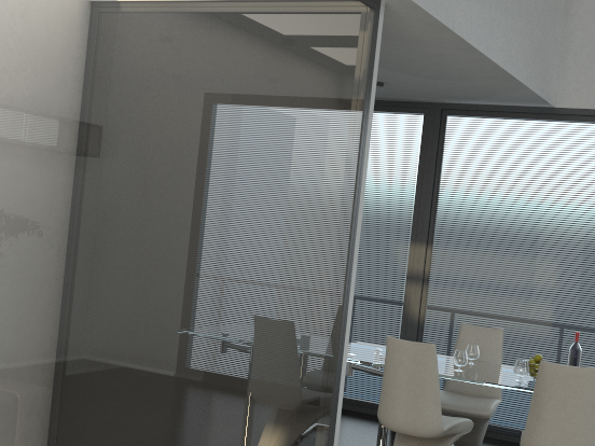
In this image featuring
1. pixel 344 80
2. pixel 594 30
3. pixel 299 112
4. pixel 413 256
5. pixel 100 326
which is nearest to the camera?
pixel 100 326

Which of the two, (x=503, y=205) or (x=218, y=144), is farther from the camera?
(x=503, y=205)

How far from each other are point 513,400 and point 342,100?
406 cm

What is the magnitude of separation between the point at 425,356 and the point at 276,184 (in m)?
1.98

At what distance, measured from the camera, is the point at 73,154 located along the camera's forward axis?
2.82 metres

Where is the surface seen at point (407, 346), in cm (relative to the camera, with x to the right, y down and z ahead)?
(64, 72, 552)

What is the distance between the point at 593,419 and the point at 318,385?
168 centimetres

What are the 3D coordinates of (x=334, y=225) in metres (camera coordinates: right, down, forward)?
(0.17, 0.01, 4.47)

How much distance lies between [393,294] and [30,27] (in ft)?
19.2

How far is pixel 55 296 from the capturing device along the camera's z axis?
2.80 metres

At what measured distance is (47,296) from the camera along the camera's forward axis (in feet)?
9.11

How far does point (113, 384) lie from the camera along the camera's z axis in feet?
10.1

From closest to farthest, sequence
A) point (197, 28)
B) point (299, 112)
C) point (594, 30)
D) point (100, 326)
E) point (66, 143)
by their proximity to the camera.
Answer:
point (66, 143) < point (100, 326) < point (197, 28) < point (299, 112) < point (594, 30)

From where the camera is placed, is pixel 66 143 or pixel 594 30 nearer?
pixel 66 143

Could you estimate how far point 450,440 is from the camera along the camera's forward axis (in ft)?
18.8

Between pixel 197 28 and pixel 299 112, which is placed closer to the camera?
pixel 197 28

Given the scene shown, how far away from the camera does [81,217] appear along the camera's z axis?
2.87 meters

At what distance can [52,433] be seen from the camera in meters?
2.84

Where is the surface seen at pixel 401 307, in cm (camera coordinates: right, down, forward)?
(88, 72, 808)

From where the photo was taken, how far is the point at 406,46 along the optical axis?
19.0 feet

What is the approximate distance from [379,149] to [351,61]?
12.5 feet

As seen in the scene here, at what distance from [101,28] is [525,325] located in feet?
17.9

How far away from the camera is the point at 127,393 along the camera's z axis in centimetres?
316
